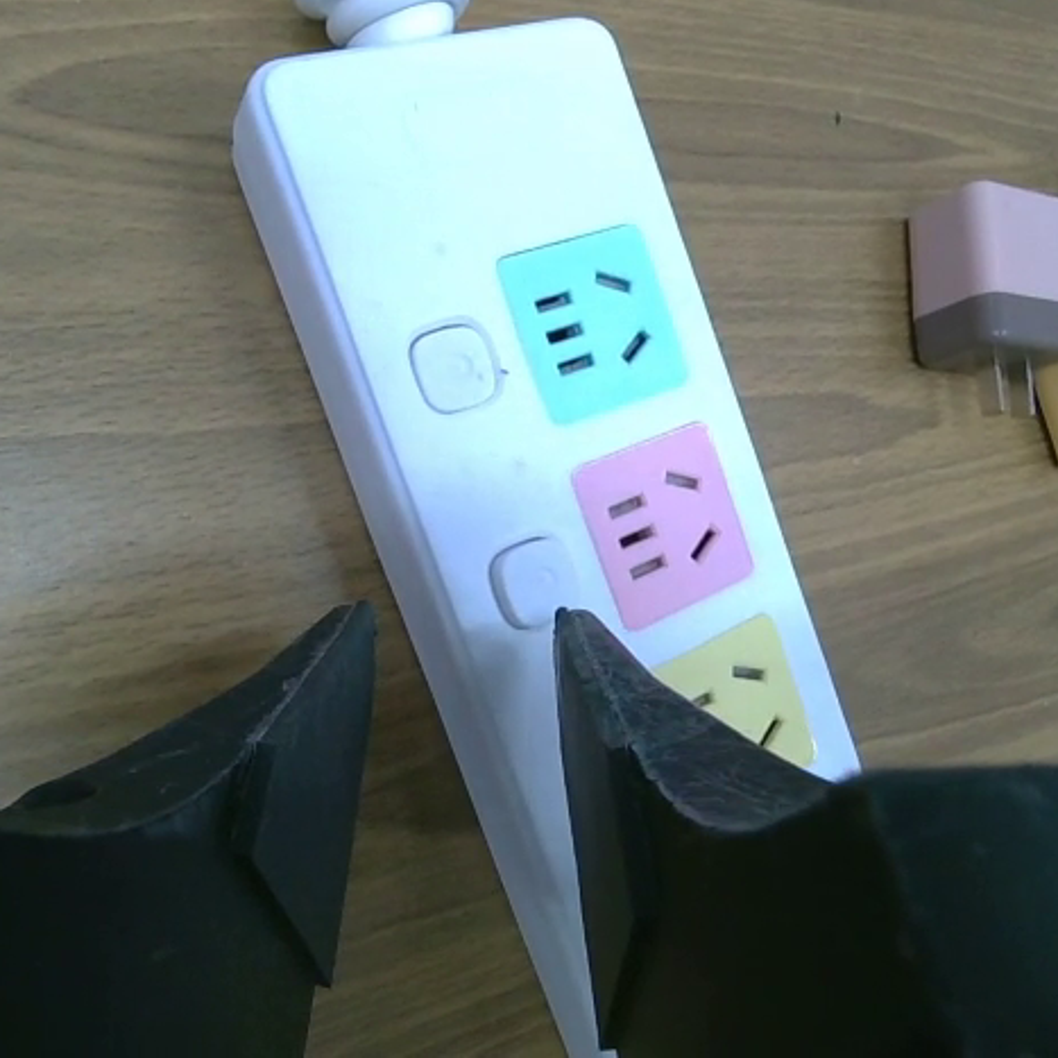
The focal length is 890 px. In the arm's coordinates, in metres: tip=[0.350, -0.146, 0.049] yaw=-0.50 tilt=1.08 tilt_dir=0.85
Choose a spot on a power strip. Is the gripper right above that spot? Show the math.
Power strip: pixel (458, 202)
Going straight down, the gripper lands at: (445, 625)
Offset right in the picture ≈ -0.001 m
Offset up in the picture ≈ 0.077 m
Picture right, in the arm's axes = (cos(yaw), sin(yaw)) = (cos(-0.50), sin(-0.50)) = (0.878, -0.479)
Picture up, in the arm's axes = (-sin(yaw), cos(yaw)) = (0.479, 0.878)
Move = offset right × picture right + offset up × picture up = -0.001 × (0.878, -0.479) + 0.077 × (0.479, 0.878) = (0.036, 0.068) m
Goal = tip + move = (0.350, -0.146) + (0.036, 0.068) = (0.386, -0.078) m
Distance to move = √(0.036² + 0.068²) = 0.077 m
Lined up (within 0.02 m)? 0.077 ≥ 0.02, so no
